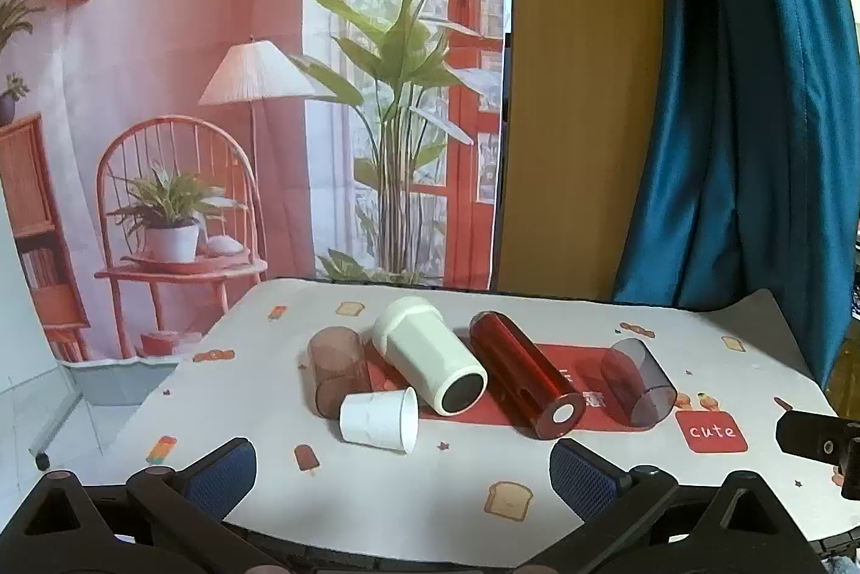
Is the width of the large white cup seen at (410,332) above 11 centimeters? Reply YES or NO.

NO.

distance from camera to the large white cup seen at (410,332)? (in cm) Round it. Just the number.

52

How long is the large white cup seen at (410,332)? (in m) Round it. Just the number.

0.15

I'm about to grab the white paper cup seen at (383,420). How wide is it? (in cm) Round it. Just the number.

8

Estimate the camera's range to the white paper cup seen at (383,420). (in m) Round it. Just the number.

0.44

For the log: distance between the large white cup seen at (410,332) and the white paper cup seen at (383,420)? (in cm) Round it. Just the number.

12

